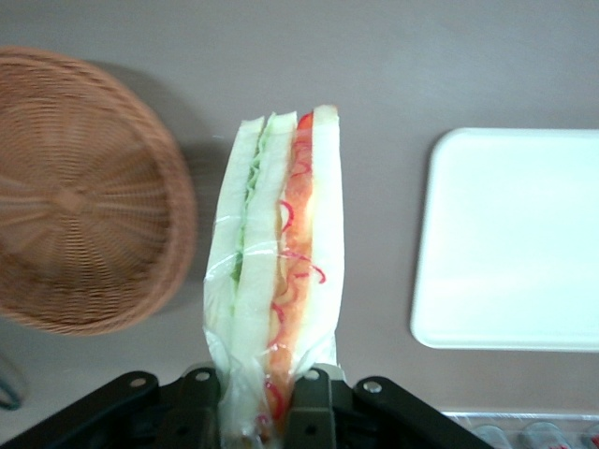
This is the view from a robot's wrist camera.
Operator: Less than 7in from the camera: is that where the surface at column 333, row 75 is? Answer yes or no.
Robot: No
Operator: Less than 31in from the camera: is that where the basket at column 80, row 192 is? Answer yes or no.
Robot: Yes
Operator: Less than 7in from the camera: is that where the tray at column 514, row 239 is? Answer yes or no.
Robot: No
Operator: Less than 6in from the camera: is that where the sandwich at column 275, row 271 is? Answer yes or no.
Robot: Yes
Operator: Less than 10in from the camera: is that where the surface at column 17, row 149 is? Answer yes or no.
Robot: No
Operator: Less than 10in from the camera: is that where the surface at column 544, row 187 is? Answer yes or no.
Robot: No
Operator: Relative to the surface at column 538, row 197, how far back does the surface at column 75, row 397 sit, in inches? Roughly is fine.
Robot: Roughly 4in
